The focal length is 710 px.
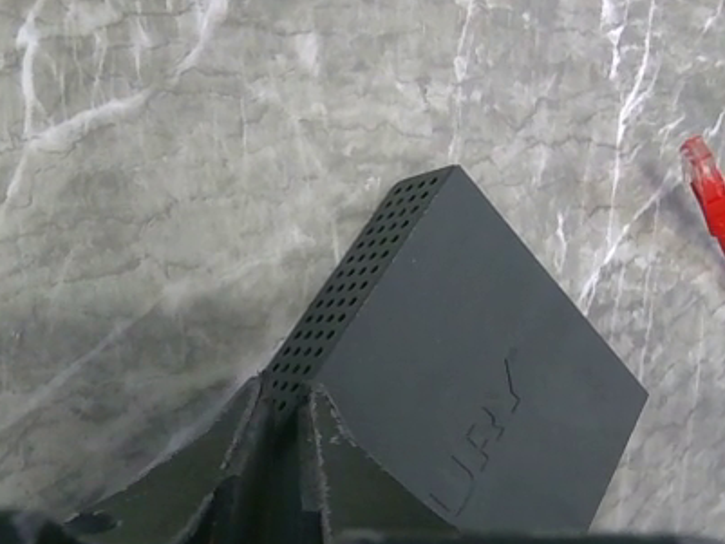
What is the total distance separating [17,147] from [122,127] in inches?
0.93

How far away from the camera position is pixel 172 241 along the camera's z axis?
0.16m

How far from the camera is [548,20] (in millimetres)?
245

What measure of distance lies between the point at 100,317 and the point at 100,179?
0.101 ft

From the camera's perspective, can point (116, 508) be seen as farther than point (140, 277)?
No

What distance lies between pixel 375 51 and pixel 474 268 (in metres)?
0.07

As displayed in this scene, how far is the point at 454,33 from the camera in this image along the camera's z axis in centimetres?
22.1

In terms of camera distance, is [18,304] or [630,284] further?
[630,284]

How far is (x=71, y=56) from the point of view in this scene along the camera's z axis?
154 millimetres

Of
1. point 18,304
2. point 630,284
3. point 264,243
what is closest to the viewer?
point 18,304

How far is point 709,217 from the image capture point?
25.9 cm

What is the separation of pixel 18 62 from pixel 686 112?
0.24m

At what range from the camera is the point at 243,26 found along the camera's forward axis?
179mm

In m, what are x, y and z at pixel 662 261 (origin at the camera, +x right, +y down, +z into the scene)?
(0.111, -0.004, 0.271)

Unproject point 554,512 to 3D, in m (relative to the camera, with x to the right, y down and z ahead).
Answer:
(0.052, 0.066, 0.193)

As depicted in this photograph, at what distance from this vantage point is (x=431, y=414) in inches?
6.76

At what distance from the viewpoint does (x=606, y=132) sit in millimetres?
258

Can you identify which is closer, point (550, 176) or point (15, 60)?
point (15, 60)

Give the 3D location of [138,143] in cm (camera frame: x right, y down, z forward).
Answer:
(-5.2, -2.9, 16.1)

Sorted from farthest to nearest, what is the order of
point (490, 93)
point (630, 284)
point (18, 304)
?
1. point (630, 284)
2. point (490, 93)
3. point (18, 304)

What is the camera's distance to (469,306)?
18.0 cm

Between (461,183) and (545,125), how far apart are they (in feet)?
0.24

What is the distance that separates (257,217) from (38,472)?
0.08 metres
